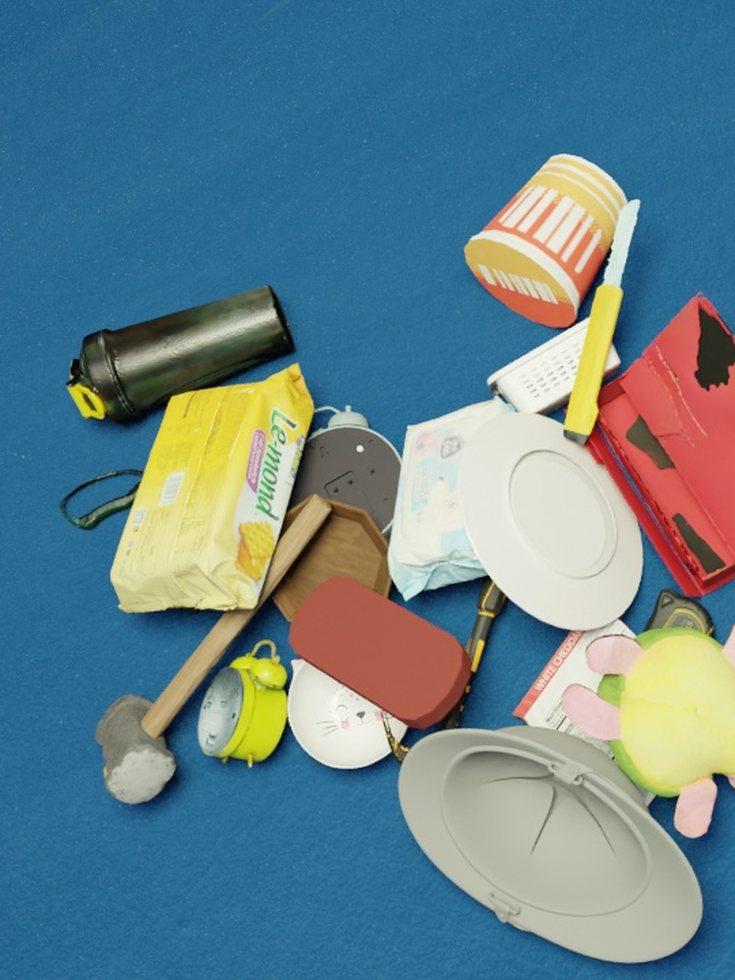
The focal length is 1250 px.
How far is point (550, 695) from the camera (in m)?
1.09
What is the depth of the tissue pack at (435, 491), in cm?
113.2
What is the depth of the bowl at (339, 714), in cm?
114.7
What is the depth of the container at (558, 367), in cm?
117.9
